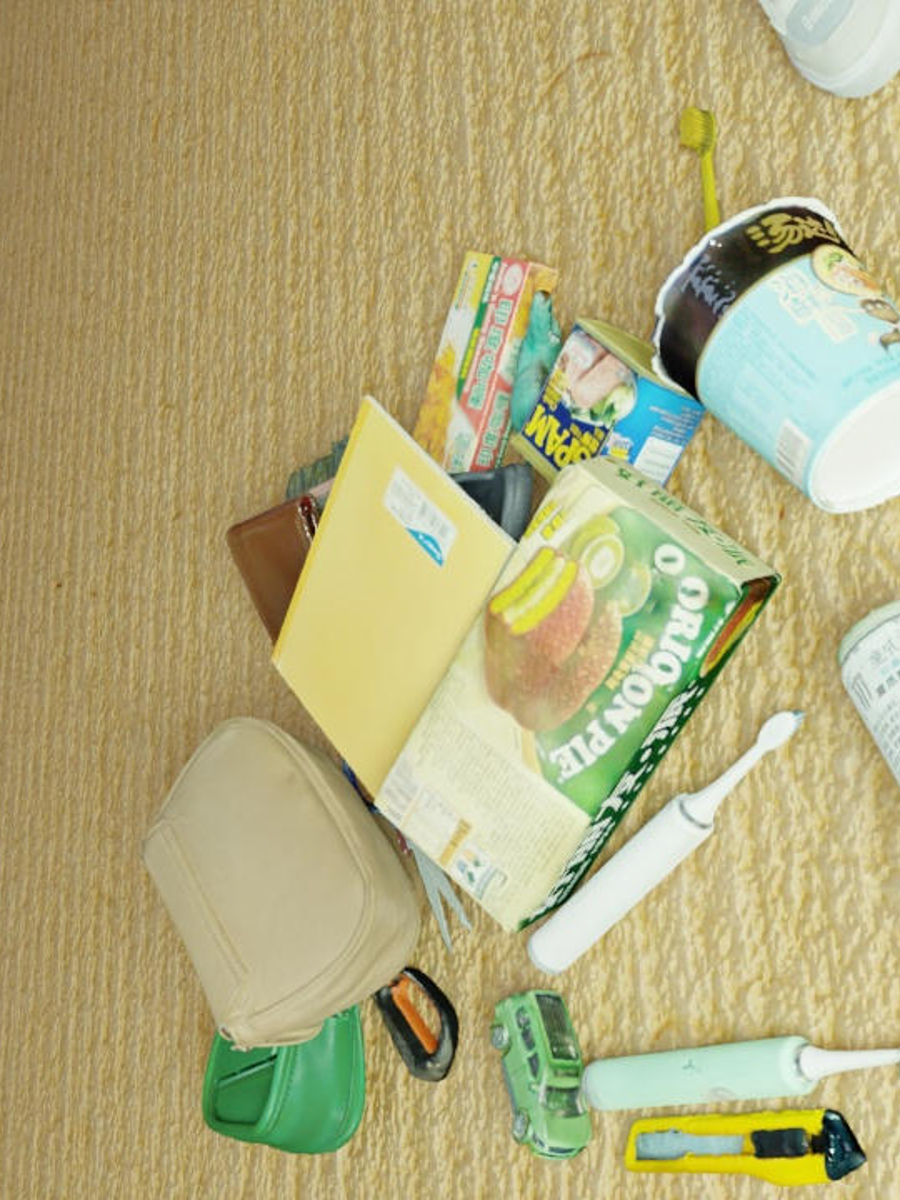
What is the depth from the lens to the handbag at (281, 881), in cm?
96.8
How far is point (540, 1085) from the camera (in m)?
0.81
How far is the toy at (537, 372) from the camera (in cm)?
93.4
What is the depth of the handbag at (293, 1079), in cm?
101.2
